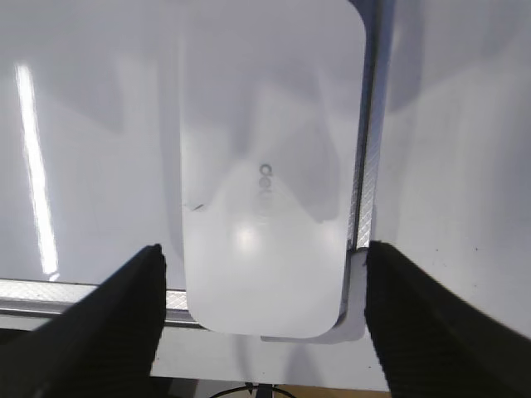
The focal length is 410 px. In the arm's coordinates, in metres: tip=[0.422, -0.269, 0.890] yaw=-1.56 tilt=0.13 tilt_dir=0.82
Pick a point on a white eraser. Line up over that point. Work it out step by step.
White eraser: at (267, 162)
Going straight down, the gripper lands at: (269, 227)
Gap right in the picture ≈ -0.001 m
Gap up in the picture ≈ 0.024 m
Picture right, in the arm's axes = (cos(yaw), sin(yaw)) = (cos(-1.56), sin(-1.56)) = (0.011, -1.000)
Picture up, in the arm's axes = (-sin(yaw), cos(yaw)) = (1.000, 0.011)
Move = gap right × picture right + gap up × picture up = -0.001 × (0.011, -1.000) + 0.024 × (1.000, 0.011) = (0.024, 0.001) m
Target = tip + move = (0.422, -0.269) + (0.024, 0.001) = (0.446, -0.268) m
Length of the move = √(0.024² + 0.001²) = 0.024 m
Lined up to begin with (within 0.02 m)? 0.024 ≥ 0.02, so no
